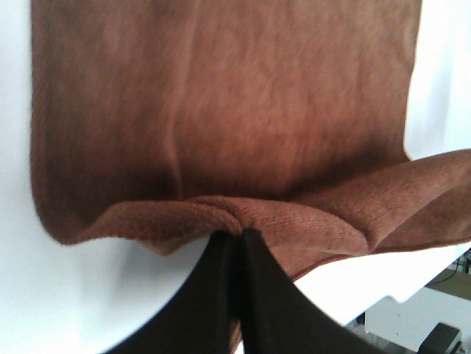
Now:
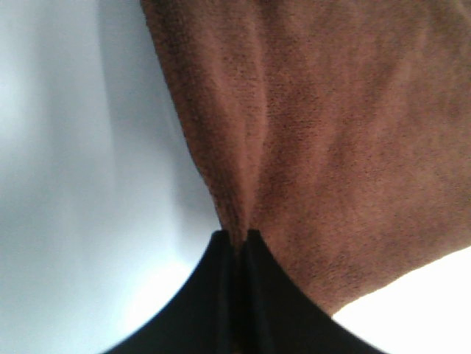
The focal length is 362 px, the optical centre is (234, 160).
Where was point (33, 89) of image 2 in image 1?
out of view
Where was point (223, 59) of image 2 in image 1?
out of view
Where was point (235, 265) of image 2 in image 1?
on the gripper
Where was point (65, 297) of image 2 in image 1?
out of view
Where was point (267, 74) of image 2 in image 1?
out of view
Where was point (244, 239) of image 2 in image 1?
on the gripper
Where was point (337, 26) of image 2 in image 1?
out of view
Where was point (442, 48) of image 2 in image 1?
out of view
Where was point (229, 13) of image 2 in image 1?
out of view
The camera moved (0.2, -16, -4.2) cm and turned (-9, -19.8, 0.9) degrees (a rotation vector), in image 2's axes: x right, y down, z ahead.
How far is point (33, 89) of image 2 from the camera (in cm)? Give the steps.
Same point in image 1: out of view, so can't triangulate
Estimated depth ~ 12.5 cm
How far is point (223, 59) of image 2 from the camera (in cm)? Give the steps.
Same point in image 1: out of view, so can't triangulate
Estimated depth ~ 13.6 cm
